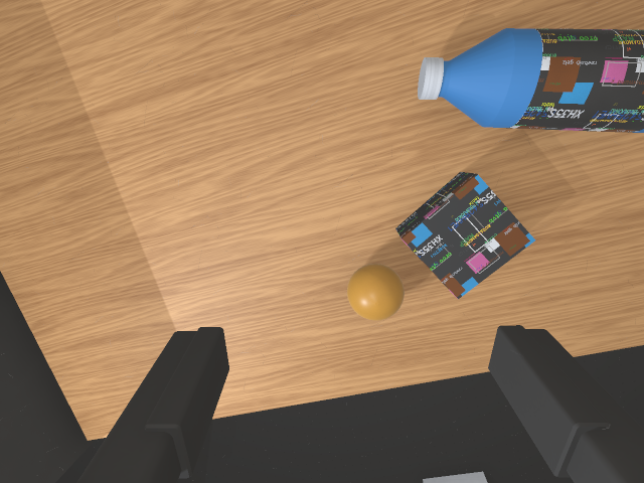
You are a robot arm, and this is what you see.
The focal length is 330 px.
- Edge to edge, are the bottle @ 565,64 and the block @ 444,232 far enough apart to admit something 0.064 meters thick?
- No
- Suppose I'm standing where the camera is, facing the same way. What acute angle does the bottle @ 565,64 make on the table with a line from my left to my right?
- About 3 deg
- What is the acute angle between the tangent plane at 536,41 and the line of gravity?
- About 56 deg
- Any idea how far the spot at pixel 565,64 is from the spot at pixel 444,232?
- About 0.139 meters
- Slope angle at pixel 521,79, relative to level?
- About 11 deg
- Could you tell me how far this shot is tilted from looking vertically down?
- About 15 deg
